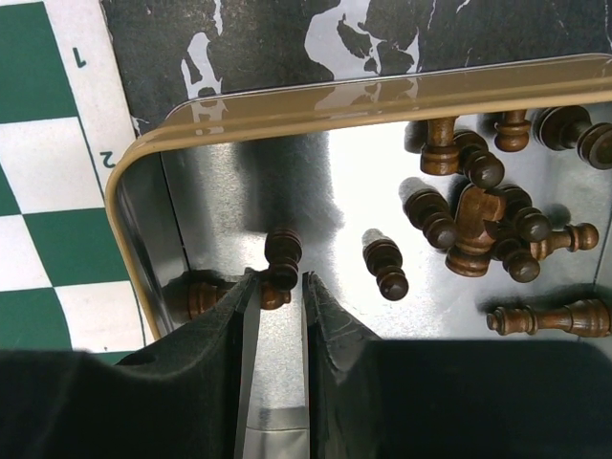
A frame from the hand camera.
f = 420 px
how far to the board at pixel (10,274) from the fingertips around 12.6 centimetres
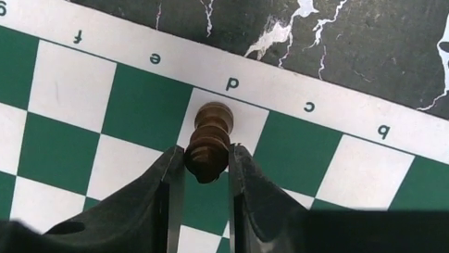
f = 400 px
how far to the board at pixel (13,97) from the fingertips around 10.6 centimetres
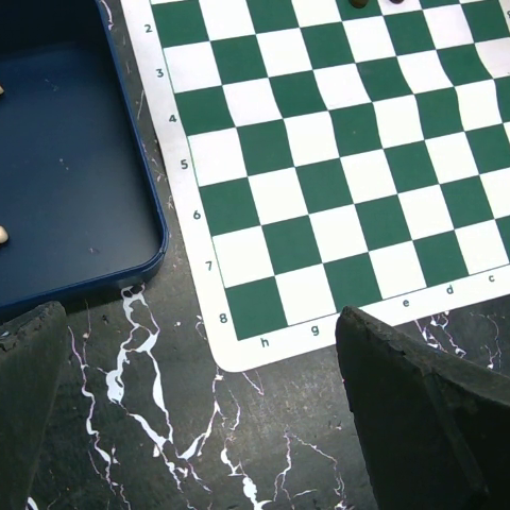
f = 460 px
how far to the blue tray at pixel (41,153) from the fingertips around 22.0 centimetres
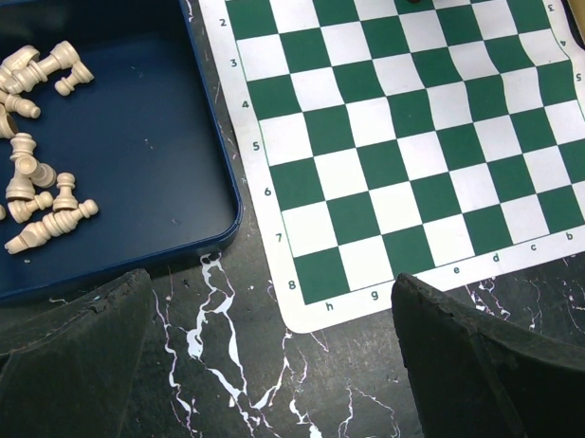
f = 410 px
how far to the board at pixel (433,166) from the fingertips around 24.5 centimetres
